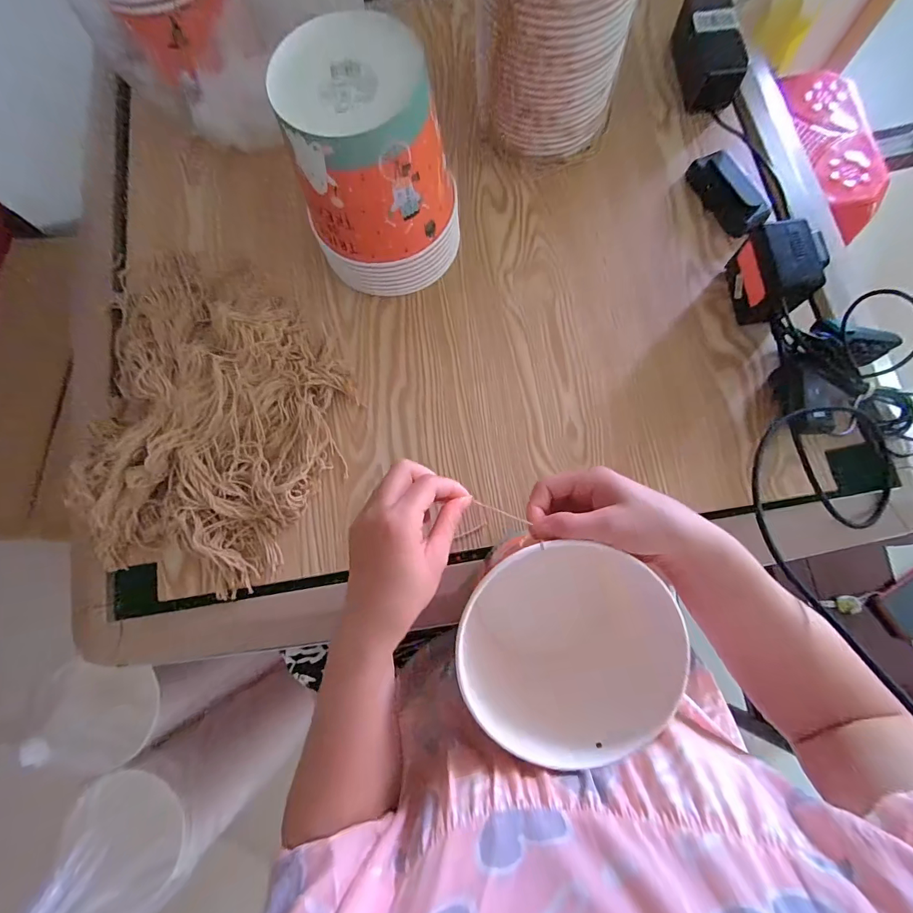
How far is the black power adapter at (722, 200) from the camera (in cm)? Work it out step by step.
Endpoints: (697, 158), (752, 230)
Real size ~ 10.8 cm
Apparent size = sqrt((752 - 697)**2 + (230 - 158)**2) = 91 px
Focal length ~ 420 px
Depth = focal length * real size / apparent size = 420 * 10.8 / 91 = 49.8 cm
